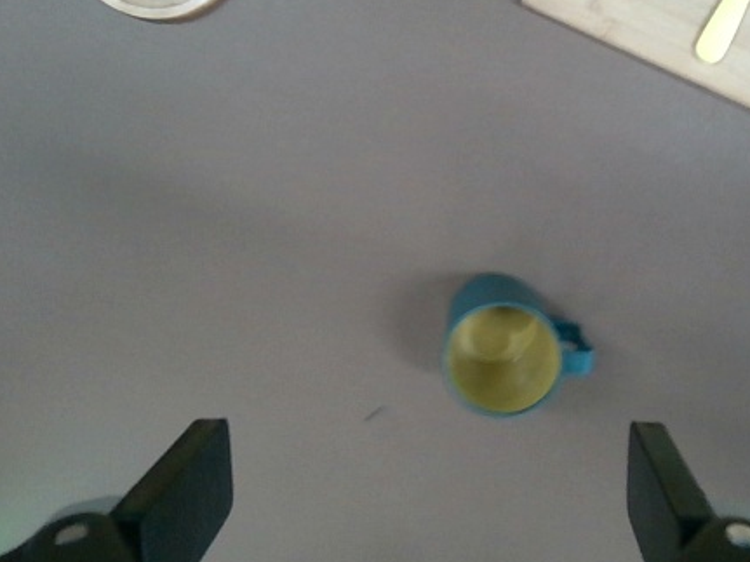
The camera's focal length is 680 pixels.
To help a person at the camera spot the cup, should I tell them it's right or left of the handle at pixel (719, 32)?
[A] left
[B] right
Answer:
[A]
From the camera's view, if a tape measure were pulled out from the cup to reach the gripper, which way would it extend, right or left?
[A] left
[B] right
Answer:
[A]
If the handle were removed, would the number of items to the left of the gripper, from the camera's view, go down?
[A] no
[B] yes
Answer:
[A]
Which of the handle or the cup would a wiper moving downward from the image's top border reach sooner?
[A] the cup
[B] the handle
Answer:
[B]
